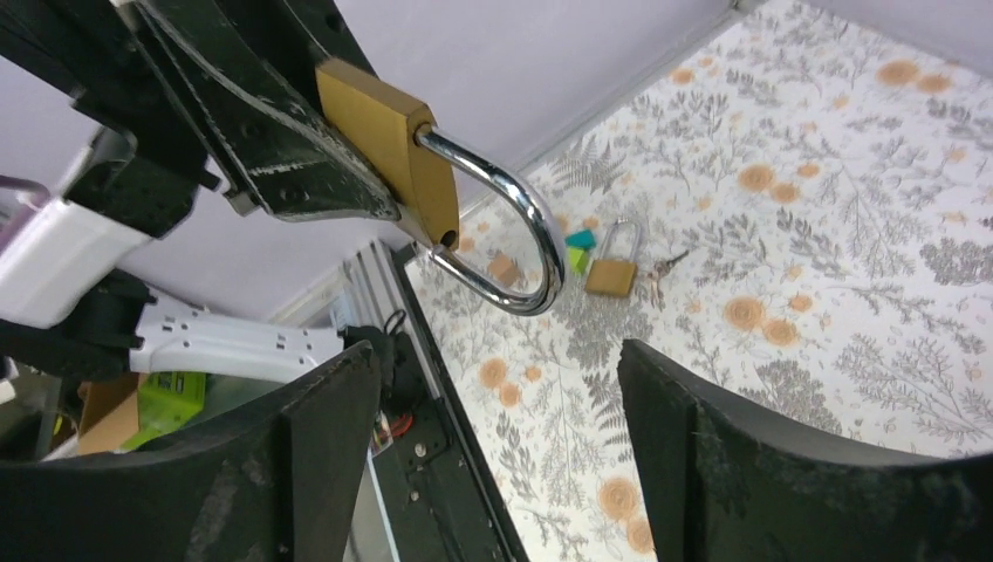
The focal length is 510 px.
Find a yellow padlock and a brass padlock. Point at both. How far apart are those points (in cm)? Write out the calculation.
Yellow padlock: at (374, 111), depth ~ 16.1 cm
Brass padlock: at (611, 272), depth ~ 62.9 cm
Offset across the image ~ 18.1 cm
Depth offset = 62.9 - 16.1 = 46.8 cm
Total distance = sqrt(offset across the image**2 + depth offset**2) = sqrt(18.1**2 + 46.8**2) = 50.2 cm
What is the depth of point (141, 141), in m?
0.28
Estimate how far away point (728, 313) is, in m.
0.56
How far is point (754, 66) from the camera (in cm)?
69.9
